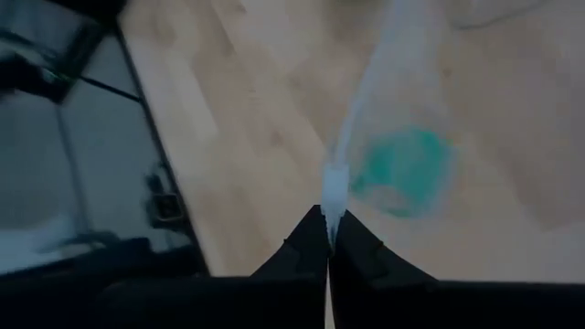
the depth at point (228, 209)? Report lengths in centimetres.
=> 42 centimetres
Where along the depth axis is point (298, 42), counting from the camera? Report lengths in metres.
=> 0.37 metres
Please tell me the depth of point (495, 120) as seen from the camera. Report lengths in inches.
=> 10 inches
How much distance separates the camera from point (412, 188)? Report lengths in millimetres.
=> 292 millimetres
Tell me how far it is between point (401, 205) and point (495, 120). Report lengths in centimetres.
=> 11 centimetres
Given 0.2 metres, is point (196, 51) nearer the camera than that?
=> no
